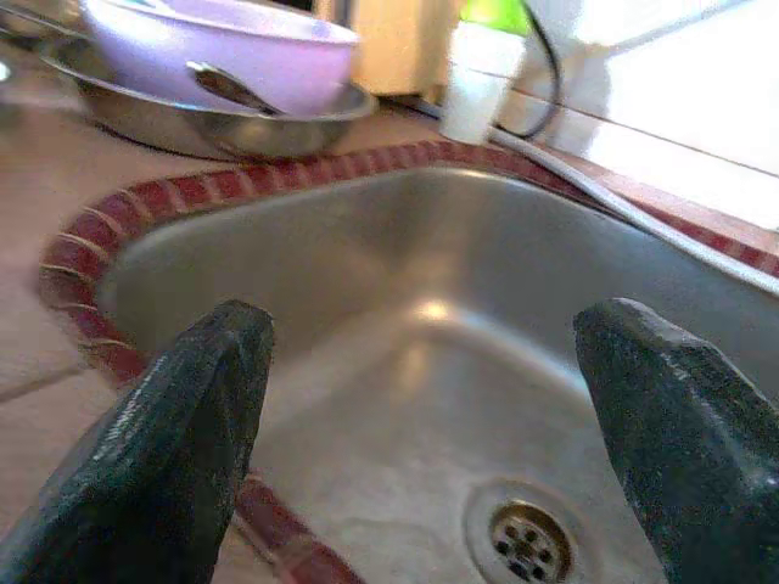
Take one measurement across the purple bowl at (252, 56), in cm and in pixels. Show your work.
Physical size ≈ 12.4 cm
Endpoints: (99, 47), (350, 63)
Size in pixels = √((350 - 99)² + (63 - 47)²) = 252 px
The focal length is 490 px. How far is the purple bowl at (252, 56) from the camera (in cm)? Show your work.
Depth = focal length · physical size / size in pixels = 490 · 12.4 / 252 = 24.1 cm
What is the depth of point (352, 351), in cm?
35.4
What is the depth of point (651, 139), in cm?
38.6
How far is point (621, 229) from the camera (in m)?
0.331
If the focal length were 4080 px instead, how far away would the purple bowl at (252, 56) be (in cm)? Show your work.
Depth = focal length · physical size / size in pixels = 4080 · 12.4 / 252 = 200.8 cm
